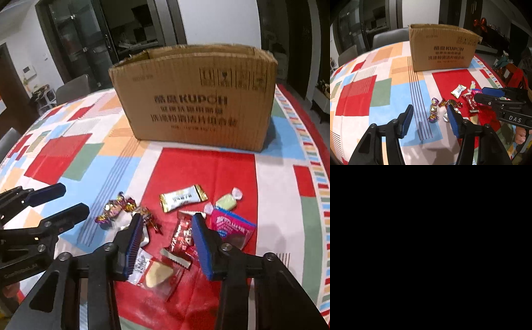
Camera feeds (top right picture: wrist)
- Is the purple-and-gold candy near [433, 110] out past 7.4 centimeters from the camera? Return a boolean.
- true
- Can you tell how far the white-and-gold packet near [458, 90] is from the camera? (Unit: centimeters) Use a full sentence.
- In camera coordinates, the white-and-gold packet near [458, 90] has a depth of 21.2 centimeters.
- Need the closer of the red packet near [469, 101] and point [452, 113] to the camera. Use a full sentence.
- Between point [452, 113] and the red packet near [469, 101], the nearer to the camera turns out to be point [452, 113].
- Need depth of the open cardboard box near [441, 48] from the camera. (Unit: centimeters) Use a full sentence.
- From where the picture was taken, the open cardboard box near [441, 48] is about 21.3 centimeters away.
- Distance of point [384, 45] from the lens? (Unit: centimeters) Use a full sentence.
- The camera is separated from point [384, 45] by 50.2 centimeters.
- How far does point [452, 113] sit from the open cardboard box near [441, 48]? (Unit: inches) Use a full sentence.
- The vector from the open cardboard box near [441, 48] to point [452, 113] has a length of 7.5 inches.
